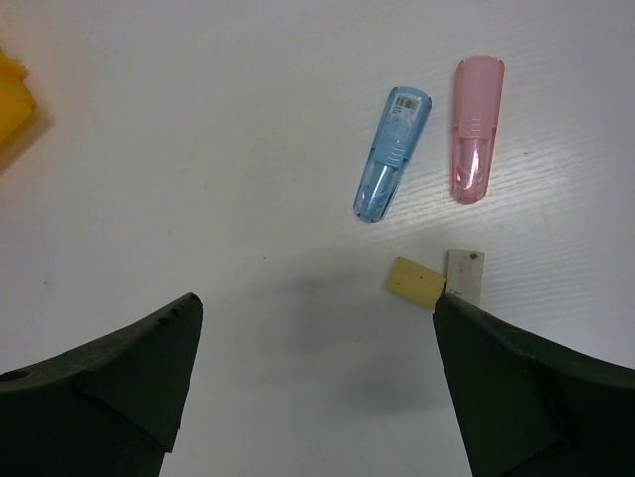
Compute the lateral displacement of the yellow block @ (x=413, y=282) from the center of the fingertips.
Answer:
right by 0.057 m
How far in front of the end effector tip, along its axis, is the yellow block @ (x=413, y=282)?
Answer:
0.055 m
